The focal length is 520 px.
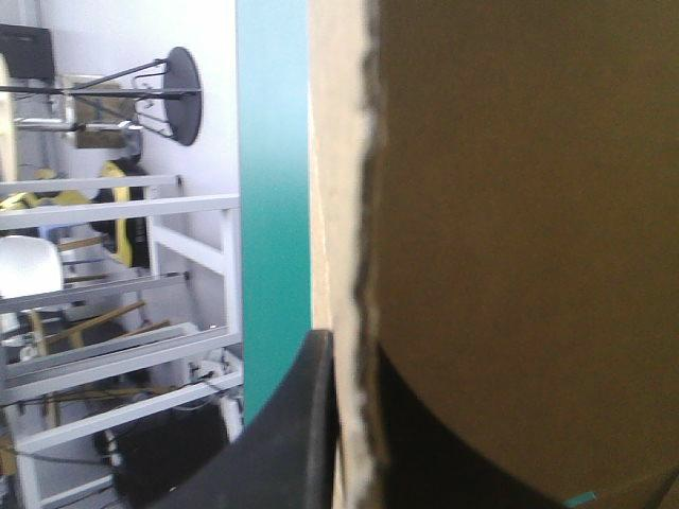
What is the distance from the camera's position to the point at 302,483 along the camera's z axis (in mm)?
63

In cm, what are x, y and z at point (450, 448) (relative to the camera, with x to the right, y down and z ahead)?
(1.5, 3.0, 7.1)

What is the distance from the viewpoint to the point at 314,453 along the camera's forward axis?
0.070 metres

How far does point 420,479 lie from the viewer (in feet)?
0.207

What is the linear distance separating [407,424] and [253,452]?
0.074 feet

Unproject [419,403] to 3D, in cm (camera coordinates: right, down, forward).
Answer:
(1.3, 2.8, 8.4)

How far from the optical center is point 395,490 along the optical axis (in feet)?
0.198

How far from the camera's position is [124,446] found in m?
2.146

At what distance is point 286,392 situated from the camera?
0.088m

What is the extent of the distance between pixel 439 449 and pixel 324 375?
0.091ft

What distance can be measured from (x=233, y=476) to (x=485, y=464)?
31mm

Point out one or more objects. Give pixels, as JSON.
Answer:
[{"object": "board", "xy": [509, 212]}]

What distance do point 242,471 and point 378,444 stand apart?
1.8 centimetres

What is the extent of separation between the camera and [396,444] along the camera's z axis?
0.072m

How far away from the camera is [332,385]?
9.4 cm
